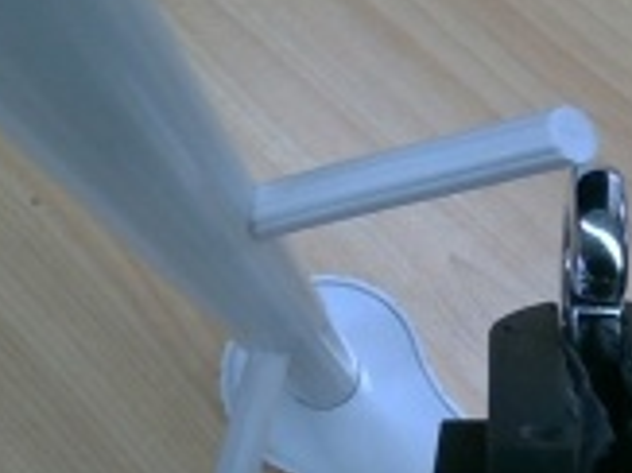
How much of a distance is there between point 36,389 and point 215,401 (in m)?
0.053

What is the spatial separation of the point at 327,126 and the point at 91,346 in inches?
3.96

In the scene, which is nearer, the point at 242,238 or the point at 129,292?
the point at 242,238

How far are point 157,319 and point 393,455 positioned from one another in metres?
0.085

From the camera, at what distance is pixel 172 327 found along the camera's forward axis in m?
0.273

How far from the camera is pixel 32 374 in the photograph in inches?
10.88

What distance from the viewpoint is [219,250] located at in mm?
134

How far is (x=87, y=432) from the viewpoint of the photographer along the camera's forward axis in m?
0.267

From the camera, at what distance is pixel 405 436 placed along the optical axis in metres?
0.242

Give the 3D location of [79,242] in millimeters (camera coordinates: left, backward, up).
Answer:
(71, -288, -3)

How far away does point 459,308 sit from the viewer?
0.259 m

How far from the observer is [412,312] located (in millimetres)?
261

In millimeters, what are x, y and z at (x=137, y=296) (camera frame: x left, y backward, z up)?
(53, -279, -19)

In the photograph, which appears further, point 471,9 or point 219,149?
point 471,9

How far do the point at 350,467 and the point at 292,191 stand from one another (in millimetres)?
133

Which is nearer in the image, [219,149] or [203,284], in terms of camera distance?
[219,149]

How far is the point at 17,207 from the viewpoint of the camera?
0.296m

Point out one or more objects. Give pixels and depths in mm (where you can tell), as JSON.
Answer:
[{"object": "small shiny metal ring", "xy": [591, 250]}, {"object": "white peg", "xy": [420, 168], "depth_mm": 115}]
